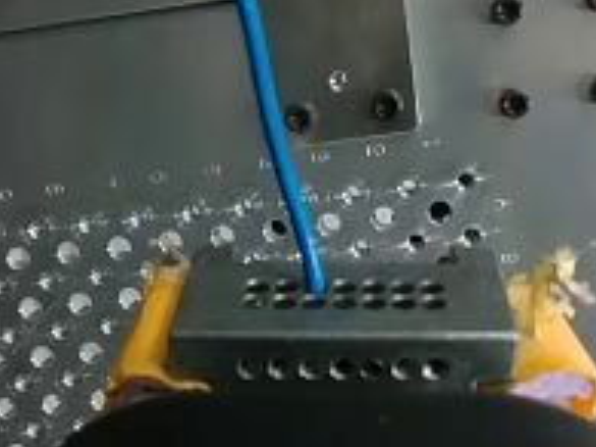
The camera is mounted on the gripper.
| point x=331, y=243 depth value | 0.33 meters |
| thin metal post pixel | No thin metal post in this image |
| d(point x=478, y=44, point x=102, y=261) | 0.16 meters |
